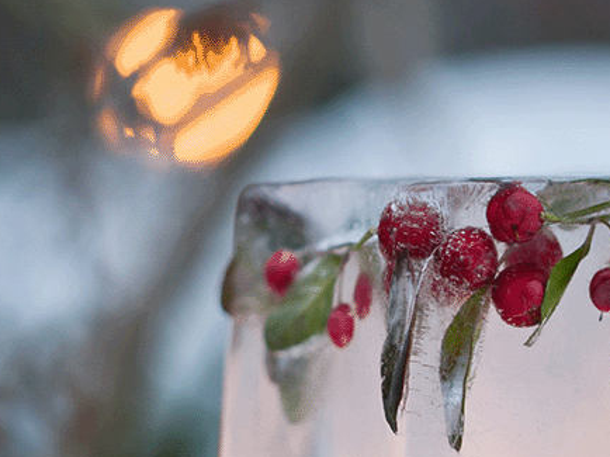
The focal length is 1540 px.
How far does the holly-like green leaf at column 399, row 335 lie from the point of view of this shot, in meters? 0.312 m
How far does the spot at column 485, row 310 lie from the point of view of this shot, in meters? 0.307 m
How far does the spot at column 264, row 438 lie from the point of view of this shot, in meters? 0.357 m
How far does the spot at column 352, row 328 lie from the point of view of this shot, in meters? 0.331 m
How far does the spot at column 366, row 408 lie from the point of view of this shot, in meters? 0.329 m
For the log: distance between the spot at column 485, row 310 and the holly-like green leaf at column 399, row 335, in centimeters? 1.8 cm
